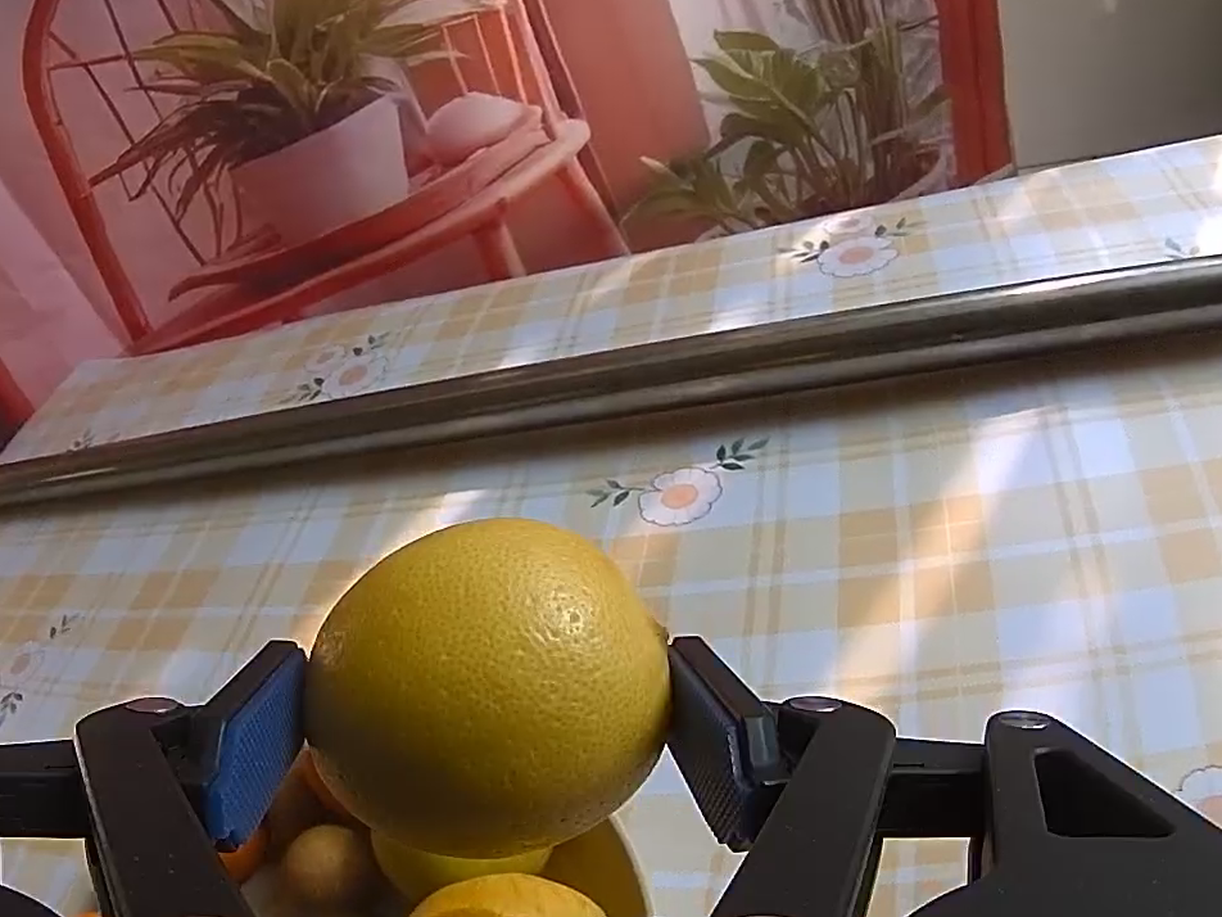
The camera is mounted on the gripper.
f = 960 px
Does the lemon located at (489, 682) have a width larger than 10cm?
no

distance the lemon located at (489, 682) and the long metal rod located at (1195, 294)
31.2cm

